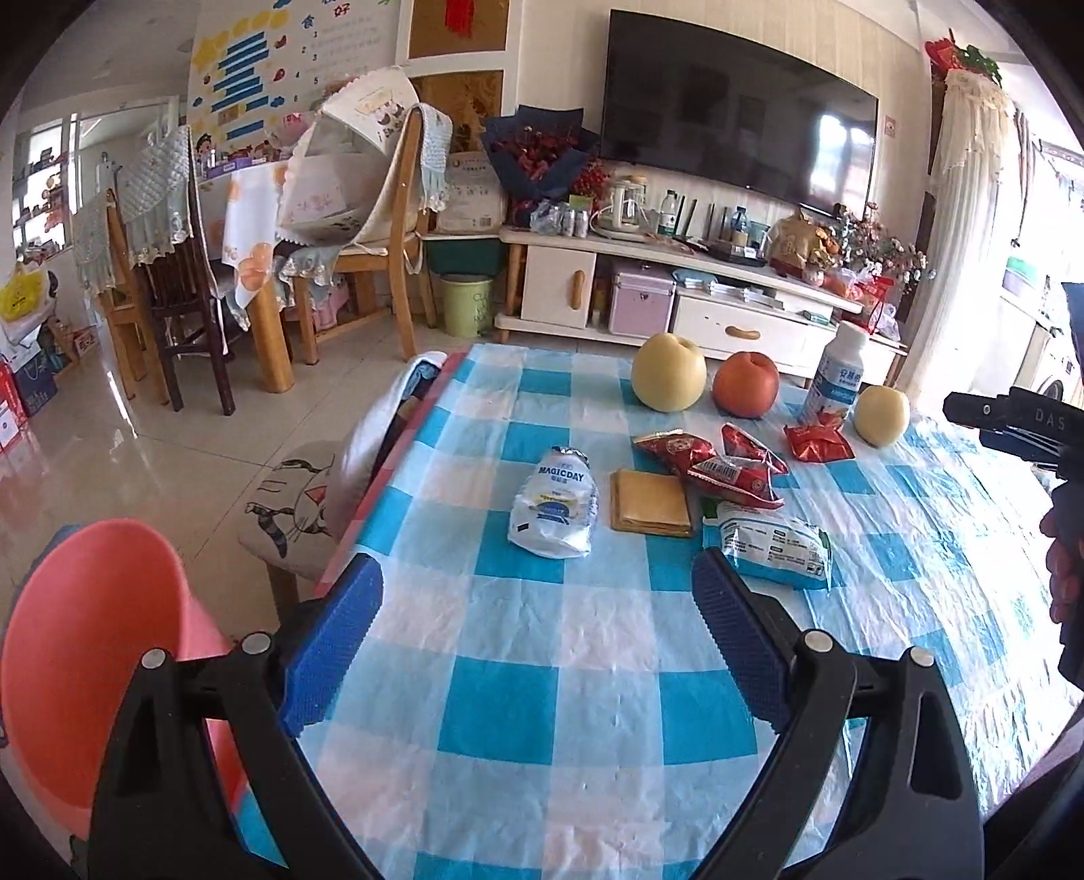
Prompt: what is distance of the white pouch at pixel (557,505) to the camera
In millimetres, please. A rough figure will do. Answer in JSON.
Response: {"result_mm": 276}

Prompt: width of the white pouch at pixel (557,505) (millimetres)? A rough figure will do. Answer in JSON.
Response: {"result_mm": 57}

